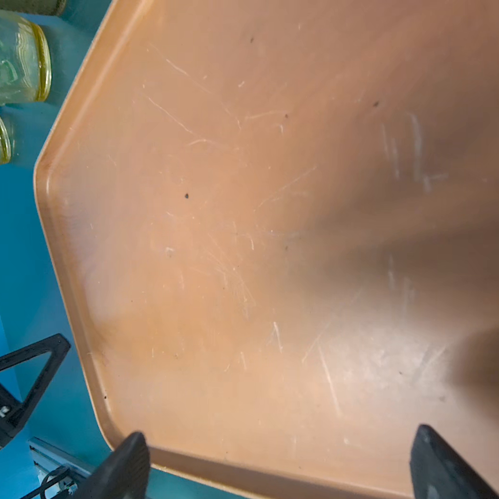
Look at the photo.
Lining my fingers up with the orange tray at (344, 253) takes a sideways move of 1.2 in to the right.
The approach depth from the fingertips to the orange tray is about 2.2 in.
